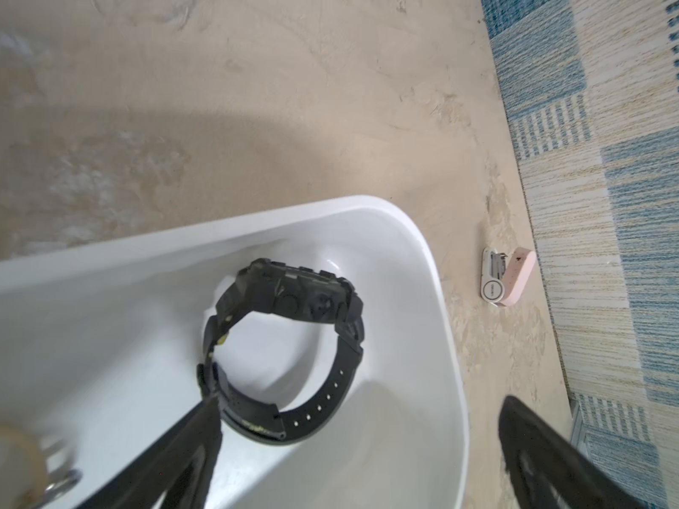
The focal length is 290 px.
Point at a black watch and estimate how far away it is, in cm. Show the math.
Location: (297, 294)
Endpoints: (245, 435), (312, 271)
Size in the image = √((312 − 245)² + (435 − 271)²) = 177 px
Real size ≈ 7.0 cm
Distance from the camera = focal length × real size ÷ size in the image = 290 × 7.0 ÷ 177 = 11.5 cm
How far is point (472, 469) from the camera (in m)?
0.28
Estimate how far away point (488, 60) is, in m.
0.41
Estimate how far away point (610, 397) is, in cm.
49.6
